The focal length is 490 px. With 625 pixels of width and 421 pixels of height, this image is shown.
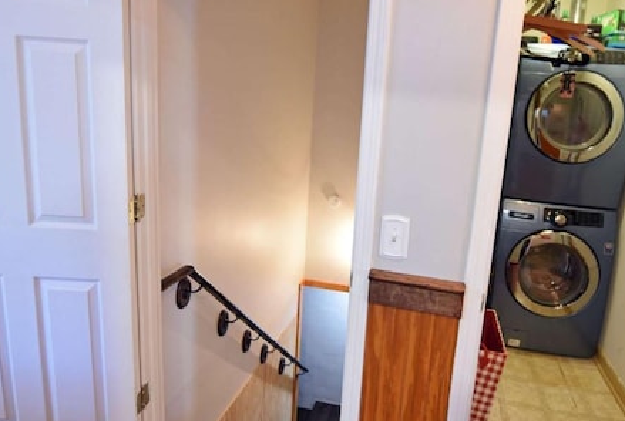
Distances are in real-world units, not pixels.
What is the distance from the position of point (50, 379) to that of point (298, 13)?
281 cm

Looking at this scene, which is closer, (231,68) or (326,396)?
(231,68)

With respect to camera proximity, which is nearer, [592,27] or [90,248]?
[90,248]

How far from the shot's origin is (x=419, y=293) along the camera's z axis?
1.45 meters

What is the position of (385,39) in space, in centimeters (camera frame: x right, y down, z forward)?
(20, -46, 136)

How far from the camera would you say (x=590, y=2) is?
340 centimetres

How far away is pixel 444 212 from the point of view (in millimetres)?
1411

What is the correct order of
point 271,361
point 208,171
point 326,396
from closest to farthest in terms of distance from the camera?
point 208,171, point 271,361, point 326,396

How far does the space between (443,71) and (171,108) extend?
1.23 m

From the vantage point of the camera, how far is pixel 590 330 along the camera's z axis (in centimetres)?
275

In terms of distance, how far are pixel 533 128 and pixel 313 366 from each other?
3.30 metres

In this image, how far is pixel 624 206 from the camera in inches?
105

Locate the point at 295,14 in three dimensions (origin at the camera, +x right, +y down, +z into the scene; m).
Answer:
(-0.11, -1.35, 3.49)

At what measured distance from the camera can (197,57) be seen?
2.24 m

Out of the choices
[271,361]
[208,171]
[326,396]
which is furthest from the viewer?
[326,396]

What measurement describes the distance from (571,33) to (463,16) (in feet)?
3.75

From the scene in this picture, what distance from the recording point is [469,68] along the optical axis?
1.33 m

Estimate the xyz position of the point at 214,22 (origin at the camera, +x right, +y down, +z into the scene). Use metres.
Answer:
(-0.45, -0.87, 2.35)

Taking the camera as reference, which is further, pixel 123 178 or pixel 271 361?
pixel 271 361

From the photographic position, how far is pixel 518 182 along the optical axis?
2762mm

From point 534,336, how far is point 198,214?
2.04m

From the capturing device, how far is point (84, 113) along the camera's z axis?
5.15ft

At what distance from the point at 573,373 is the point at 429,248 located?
182cm
